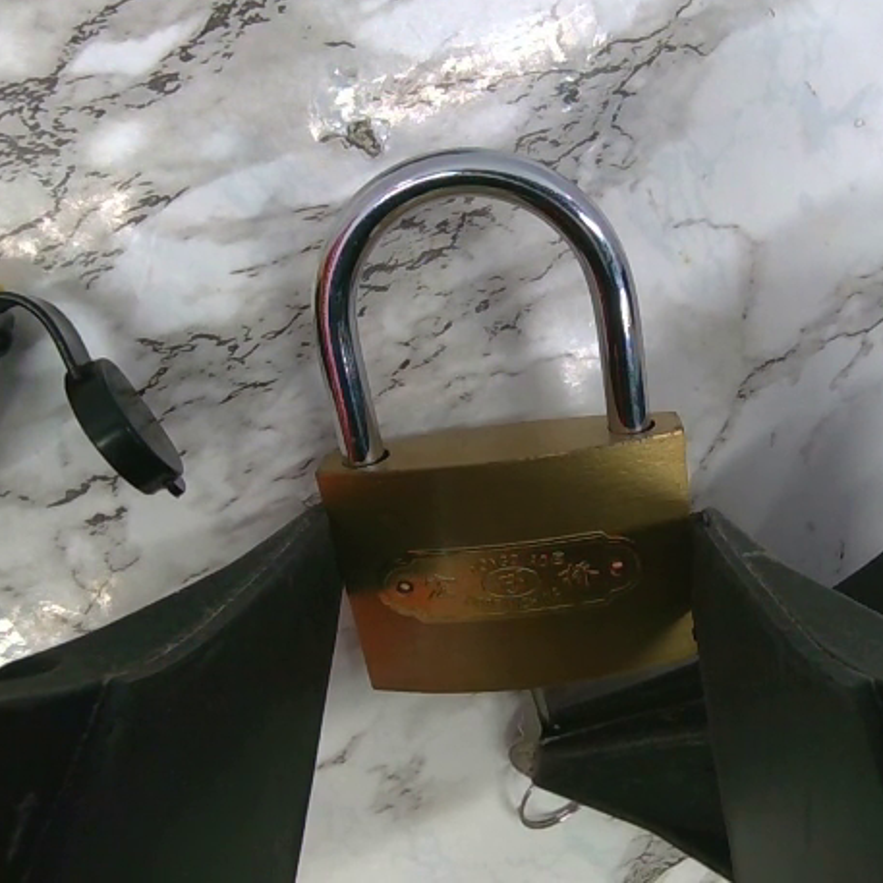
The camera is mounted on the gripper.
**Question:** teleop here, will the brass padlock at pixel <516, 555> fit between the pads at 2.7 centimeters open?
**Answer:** no

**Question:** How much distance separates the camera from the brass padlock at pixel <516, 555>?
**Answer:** 13.7 centimeters, roughly.

